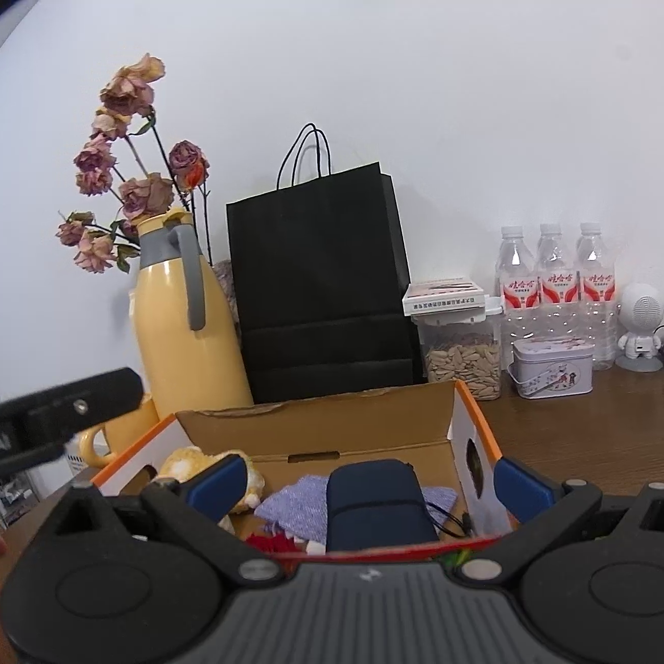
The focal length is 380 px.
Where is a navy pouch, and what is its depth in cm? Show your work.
Position in the image: (379, 501)
Opposite edges: (326, 509), (424, 499)
Size in pixels = √((424 − 326)² + (509 − 499)²) = 99 px
Real size ≈ 6.9 cm
Depth = focal length × real size / size in pixels = 380 × 6.9 / 99 = 26.5 cm
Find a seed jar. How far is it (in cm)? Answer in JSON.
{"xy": [460, 353], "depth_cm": 47.4}
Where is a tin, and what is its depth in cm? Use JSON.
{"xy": [552, 368], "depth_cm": 44.4}
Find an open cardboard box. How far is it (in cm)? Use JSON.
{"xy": [320, 424], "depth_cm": 39.5}
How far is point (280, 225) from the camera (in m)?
0.502
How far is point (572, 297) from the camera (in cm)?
48.8
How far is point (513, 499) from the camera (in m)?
0.113
